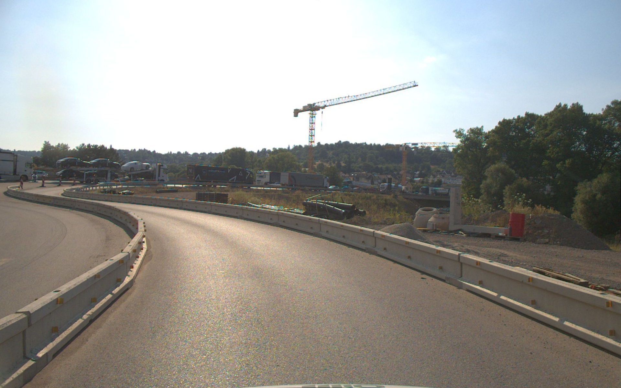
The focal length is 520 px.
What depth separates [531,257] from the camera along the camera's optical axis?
13616 mm

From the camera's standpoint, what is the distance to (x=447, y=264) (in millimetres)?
8830

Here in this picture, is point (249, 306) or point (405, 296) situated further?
point (405, 296)

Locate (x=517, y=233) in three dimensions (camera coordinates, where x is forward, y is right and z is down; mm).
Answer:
(20222, 7805, 1589)

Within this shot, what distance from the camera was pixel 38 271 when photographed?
9.82m

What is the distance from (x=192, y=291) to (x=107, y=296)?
4.66ft

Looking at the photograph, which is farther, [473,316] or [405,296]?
[405,296]

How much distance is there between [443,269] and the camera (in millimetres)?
9010

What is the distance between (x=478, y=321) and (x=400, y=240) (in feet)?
15.3

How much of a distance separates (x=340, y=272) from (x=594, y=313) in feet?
15.9

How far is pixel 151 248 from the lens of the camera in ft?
43.6

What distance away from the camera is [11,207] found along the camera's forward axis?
31.0 metres

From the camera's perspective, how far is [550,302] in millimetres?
6108

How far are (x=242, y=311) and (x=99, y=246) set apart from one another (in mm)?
8523

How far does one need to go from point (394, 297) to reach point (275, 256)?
460cm

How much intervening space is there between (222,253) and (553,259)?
8170 millimetres

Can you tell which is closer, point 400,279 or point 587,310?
point 587,310

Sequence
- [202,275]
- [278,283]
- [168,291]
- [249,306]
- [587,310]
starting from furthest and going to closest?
[202,275] → [278,283] → [168,291] → [249,306] → [587,310]

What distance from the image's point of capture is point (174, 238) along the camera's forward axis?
51.3 feet

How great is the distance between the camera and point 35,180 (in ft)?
257

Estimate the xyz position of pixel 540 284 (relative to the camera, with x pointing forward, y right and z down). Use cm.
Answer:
(626, 269, 107)

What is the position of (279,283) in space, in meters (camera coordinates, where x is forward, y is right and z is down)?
(8.57, -0.59, 1.46)

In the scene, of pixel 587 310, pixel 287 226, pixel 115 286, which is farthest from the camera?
pixel 287 226
